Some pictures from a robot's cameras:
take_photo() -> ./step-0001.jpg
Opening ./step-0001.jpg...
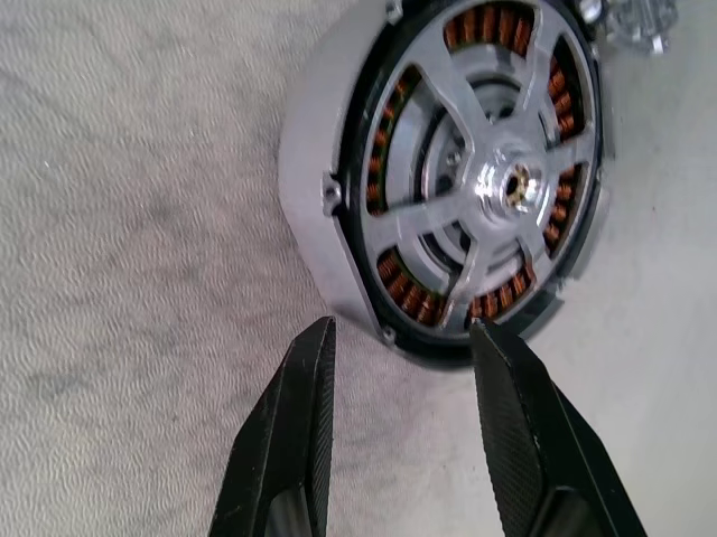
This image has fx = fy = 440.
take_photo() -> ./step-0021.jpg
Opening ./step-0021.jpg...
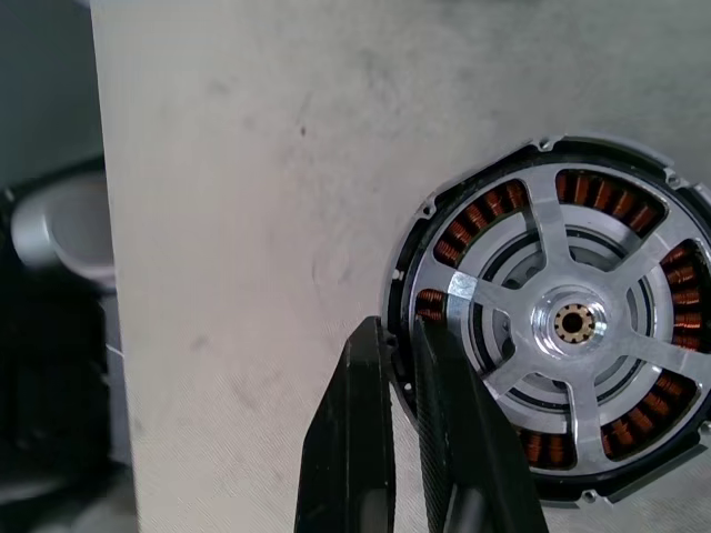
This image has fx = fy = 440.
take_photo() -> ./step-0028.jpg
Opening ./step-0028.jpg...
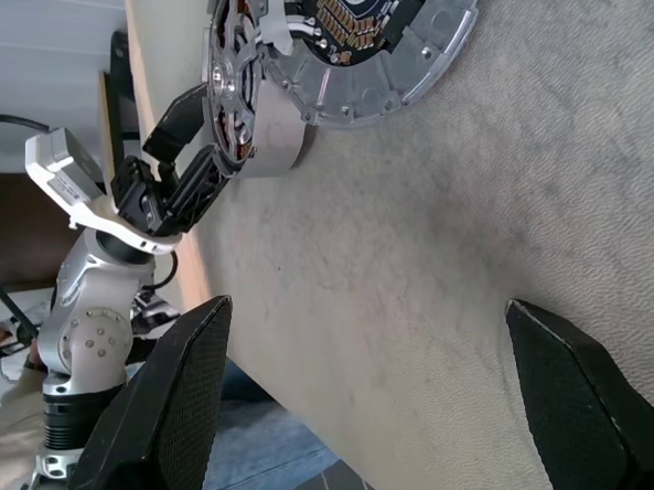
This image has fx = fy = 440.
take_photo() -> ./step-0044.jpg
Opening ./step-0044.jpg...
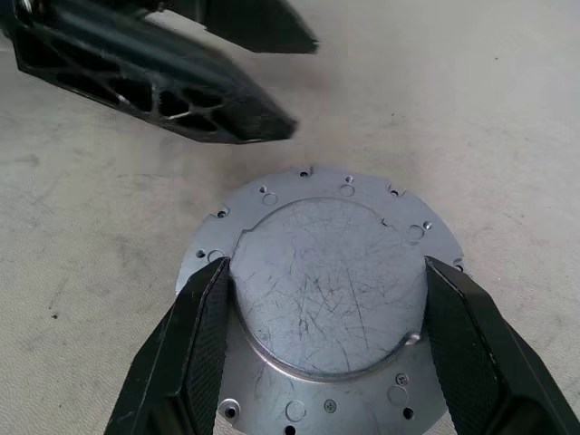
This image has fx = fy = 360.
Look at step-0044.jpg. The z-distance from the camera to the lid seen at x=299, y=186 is 11.8 centimeters.
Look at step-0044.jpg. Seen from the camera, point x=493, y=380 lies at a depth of 6.5 centimeters.
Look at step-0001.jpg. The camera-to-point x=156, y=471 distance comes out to 11.2 centimeters.
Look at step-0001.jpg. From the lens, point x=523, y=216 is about 11.9 centimeters away.
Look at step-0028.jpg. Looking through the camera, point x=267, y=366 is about 27.8 centimeters away.
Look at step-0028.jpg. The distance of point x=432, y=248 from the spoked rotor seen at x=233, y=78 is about 12.2 centimeters.
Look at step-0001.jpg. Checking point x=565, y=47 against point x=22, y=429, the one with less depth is point x=22, y=429.
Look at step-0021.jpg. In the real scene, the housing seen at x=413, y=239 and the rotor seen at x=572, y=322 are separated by 3.7 centimeters, point to point.
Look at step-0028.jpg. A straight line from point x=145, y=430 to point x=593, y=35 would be 10.9 centimeters long.
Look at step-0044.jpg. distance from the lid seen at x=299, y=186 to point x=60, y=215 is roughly 10.9 centimeters
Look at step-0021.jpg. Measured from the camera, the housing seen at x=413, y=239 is 9.7 centimeters away.
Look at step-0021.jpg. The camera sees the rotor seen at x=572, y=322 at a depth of 9.0 centimeters.
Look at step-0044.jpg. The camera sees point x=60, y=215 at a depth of 15.4 centimeters.
